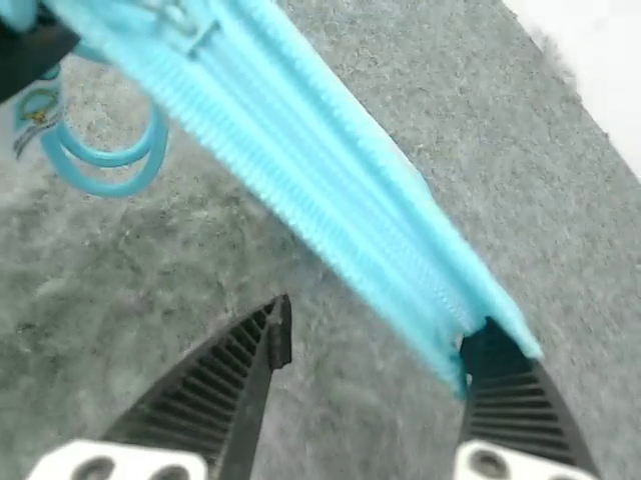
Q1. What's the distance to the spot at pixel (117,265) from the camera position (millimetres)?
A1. Approximately 204 millimetres.

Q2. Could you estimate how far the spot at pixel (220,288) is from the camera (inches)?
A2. It's 8.6 inches away.

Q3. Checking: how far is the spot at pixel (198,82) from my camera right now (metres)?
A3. About 0.084 metres.

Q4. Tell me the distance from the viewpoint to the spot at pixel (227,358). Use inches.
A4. It's roughly 3.9 inches from the lens.

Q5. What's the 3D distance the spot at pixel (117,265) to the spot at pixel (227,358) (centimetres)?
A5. roughly 13.0 centimetres

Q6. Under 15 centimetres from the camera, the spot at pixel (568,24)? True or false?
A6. False.

